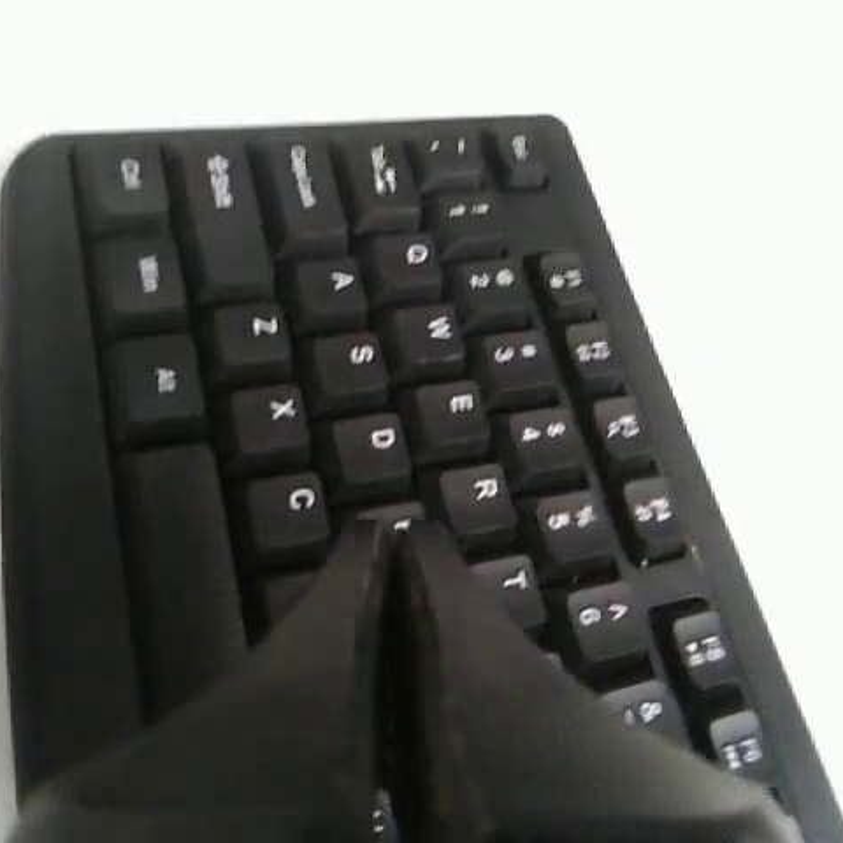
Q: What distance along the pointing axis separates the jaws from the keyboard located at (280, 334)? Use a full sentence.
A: The fingertips would come level with the keyboard located at (280, 334) after a forward move of 72 millimetres.
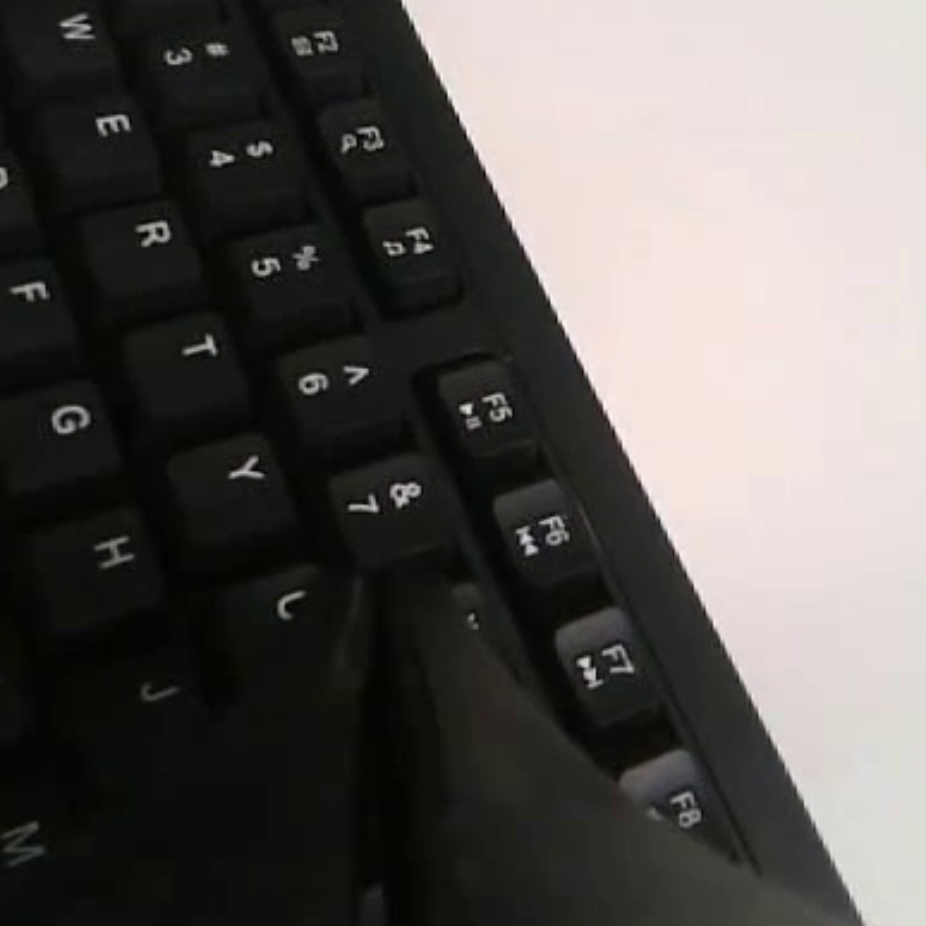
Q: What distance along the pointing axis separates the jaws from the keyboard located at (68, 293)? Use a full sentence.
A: The fingertips would come level with the keyboard located at (68, 293) after a forward move of 58 millimetres.
